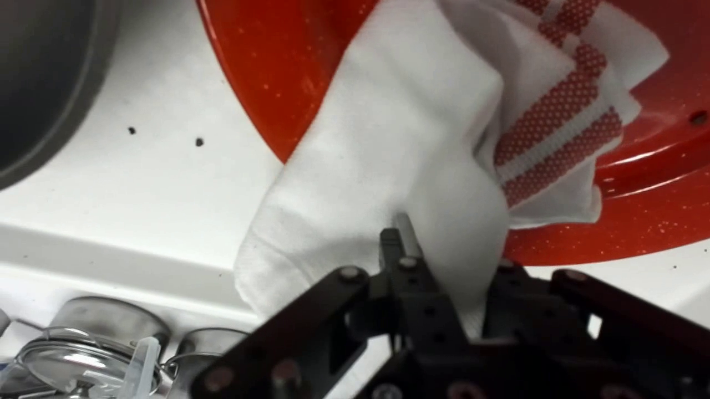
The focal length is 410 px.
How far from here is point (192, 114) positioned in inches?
7.25

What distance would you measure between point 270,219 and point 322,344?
84mm

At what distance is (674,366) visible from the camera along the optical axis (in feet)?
0.322

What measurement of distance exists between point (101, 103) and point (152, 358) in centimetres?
21.3

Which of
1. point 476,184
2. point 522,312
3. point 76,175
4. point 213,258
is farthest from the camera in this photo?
point 213,258

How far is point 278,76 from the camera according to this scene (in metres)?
0.151

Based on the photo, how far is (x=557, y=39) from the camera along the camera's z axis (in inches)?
5.57

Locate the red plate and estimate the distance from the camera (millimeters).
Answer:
(267, 72), 149 millimeters

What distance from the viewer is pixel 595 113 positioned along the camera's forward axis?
0.142 m

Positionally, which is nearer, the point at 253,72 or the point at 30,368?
the point at 253,72

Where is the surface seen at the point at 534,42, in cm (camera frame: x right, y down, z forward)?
(6.0, -5.4, 13.8)

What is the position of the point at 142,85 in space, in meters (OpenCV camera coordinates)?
(-0.092, -0.050, 0.175)

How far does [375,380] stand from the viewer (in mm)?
87

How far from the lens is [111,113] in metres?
0.186

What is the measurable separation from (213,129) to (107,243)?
0.423ft

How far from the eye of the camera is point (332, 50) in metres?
0.152

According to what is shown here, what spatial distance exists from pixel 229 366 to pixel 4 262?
26.2 centimetres

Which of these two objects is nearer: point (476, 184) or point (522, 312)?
point (522, 312)
